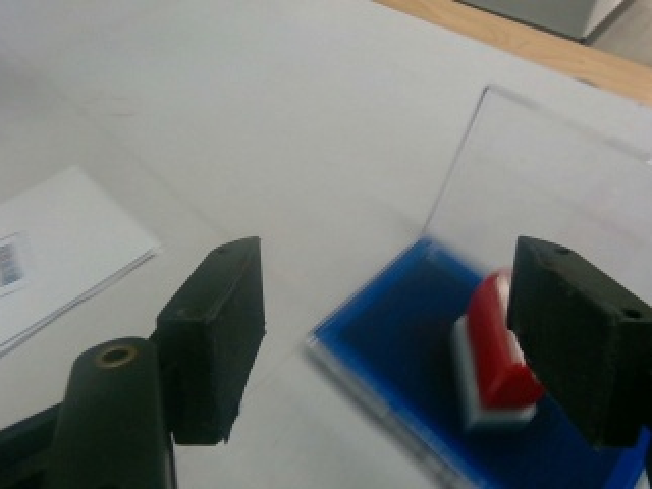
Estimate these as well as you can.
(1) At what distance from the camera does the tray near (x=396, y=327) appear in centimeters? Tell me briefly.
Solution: It's roughly 20.6 cm from the lens.
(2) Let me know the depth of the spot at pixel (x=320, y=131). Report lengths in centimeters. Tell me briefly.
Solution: 32.5 cm or so.
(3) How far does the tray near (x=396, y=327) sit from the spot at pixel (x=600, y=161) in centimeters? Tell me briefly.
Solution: Around 20.0 cm.
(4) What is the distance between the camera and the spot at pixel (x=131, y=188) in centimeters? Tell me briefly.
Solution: About 29.7 cm.
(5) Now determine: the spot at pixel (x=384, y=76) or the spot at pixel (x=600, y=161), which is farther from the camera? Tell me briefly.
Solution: The spot at pixel (x=384, y=76), I'd say.
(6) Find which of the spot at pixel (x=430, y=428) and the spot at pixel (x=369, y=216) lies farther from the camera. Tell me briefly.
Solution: The spot at pixel (x=369, y=216) is further.
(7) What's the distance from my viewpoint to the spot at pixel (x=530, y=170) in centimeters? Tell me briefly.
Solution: 28.9 cm, roughly.
